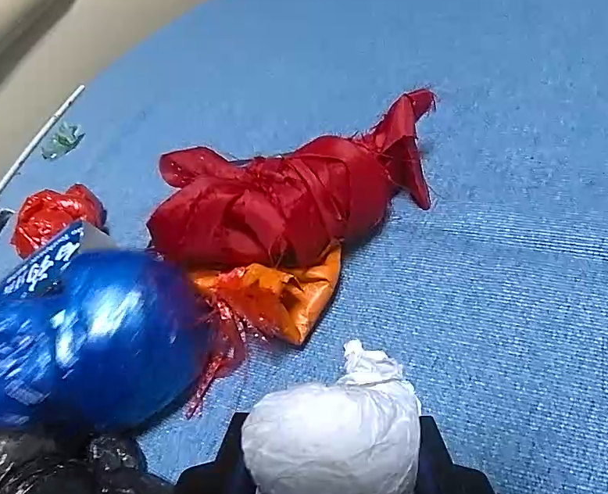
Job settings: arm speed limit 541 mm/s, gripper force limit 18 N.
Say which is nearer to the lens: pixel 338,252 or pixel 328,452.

Pixel 328,452 sits closer.

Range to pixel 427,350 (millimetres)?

It's about 152 mm away.

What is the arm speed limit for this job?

541 mm/s

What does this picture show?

Several wrapped or bundled items in red, orange, blue, black and white lie on a blue textured surface, with dark gripper parts at the bottom edge.

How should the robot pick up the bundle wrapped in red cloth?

Grip it gently around its thick middle, since the loose end is frayed and could unravel.

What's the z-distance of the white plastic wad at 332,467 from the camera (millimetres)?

Somewhere near 90 mm.

